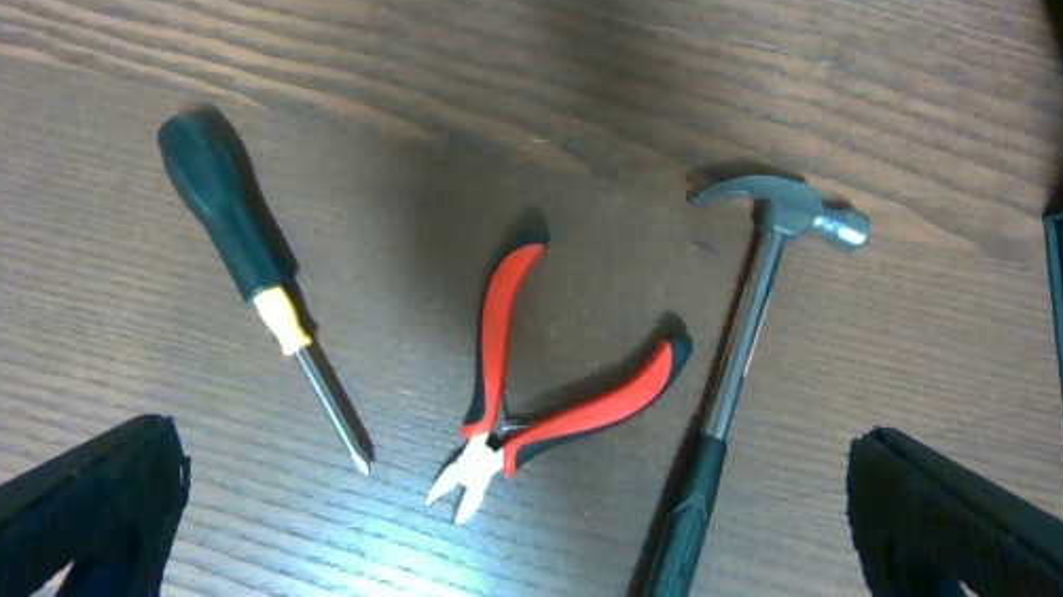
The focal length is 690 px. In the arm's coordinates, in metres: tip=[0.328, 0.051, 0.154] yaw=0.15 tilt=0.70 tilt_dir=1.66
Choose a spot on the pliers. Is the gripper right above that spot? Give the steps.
Pliers: pixel (496, 449)
Going straight down, the gripper lands at: (494, 414)
Gap right in the picture ≈ 0.001 m
Gap up in the picture ≈ -0.012 m
Picture right, in the arm's axes = (cos(yaw), sin(yaw)) = (cos(0.15), sin(0.15)) = (0.989, 0.149)
Picture up, in the arm's axes = (-sin(yaw), cos(yaw)) = (-0.149, 0.989)
Move = gap right × picture right + gap up × picture up = 0.001 × (0.989, 0.149) + (-0.012) × (-0.149, 0.989) = (0.003, -0.012) m
Goal = tip + move = (0.328, 0.051) + (0.003, -0.012) = (0.331, 0.039) m
Length of the move = √(0.003² + (-0.012)²) = 0.012 m
Lined up (within 0.02 m)? 0.012 < 0.02, so yes
